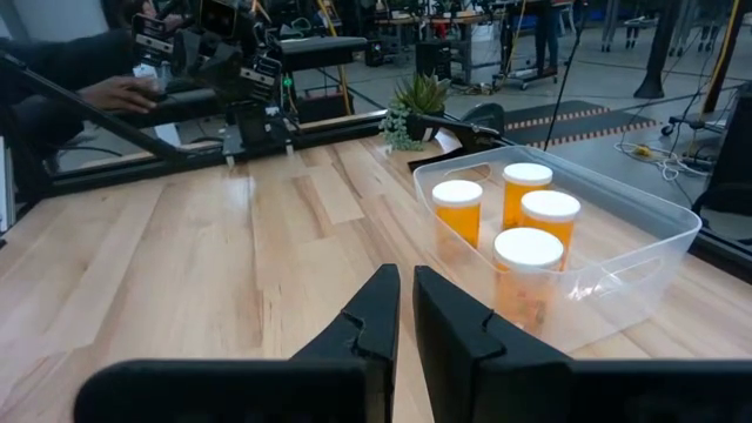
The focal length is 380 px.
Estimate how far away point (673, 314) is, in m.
0.293
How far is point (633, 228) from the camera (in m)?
0.399
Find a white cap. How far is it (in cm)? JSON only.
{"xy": [549, 206], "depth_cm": 31.4}
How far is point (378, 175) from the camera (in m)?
0.582
